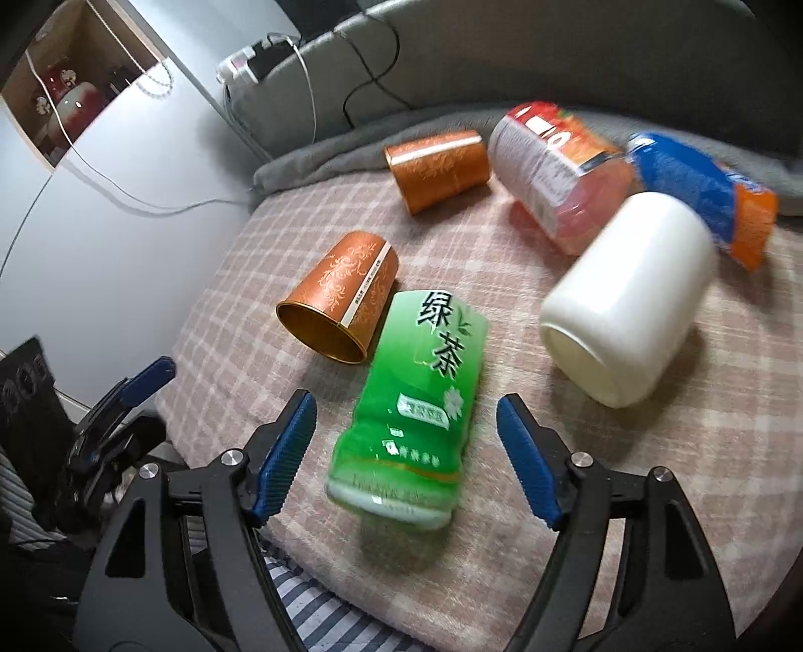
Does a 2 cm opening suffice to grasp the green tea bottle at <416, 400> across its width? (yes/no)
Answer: No.
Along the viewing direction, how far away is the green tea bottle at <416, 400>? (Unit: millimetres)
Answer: 132 mm.
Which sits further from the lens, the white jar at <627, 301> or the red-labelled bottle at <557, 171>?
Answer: The red-labelled bottle.
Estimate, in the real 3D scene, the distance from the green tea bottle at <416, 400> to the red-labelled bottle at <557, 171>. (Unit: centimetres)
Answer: 14.5 cm.
